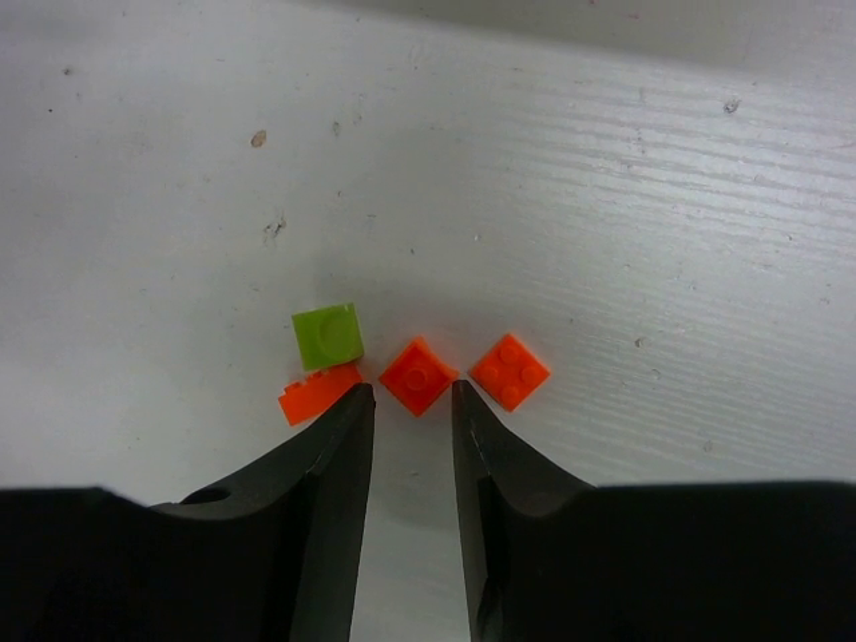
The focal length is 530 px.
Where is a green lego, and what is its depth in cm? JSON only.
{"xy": [328, 331], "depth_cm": 15.1}
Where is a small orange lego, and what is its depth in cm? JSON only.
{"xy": [304, 400], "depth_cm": 15.8}
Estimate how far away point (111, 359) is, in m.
0.174
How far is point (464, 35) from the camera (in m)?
0.142
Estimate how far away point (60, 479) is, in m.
0.184
